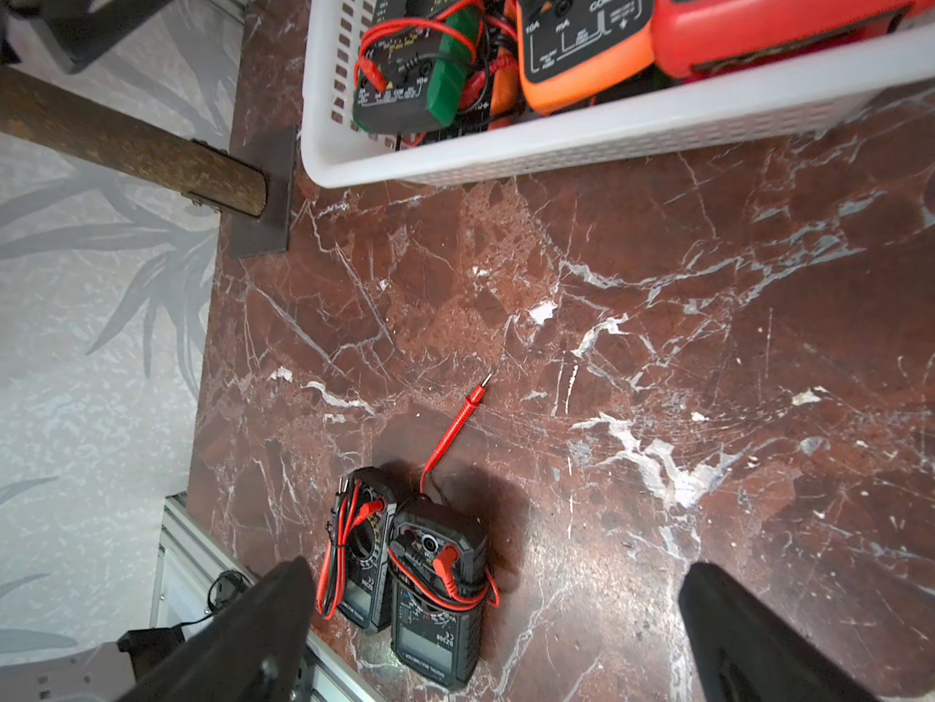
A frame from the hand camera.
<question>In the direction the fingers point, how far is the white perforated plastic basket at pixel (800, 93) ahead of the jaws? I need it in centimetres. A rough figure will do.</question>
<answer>8</answer>
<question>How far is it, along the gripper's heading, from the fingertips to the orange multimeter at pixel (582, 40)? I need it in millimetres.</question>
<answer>169</answer>
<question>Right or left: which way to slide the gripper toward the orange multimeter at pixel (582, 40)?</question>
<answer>right</answer>
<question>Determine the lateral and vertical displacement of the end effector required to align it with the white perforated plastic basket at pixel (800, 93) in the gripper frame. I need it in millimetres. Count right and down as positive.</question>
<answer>(96, -101)</answer>
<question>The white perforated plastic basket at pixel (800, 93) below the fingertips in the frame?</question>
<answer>no</answer>
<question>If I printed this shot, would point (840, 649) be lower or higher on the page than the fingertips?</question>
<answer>lower</answer>
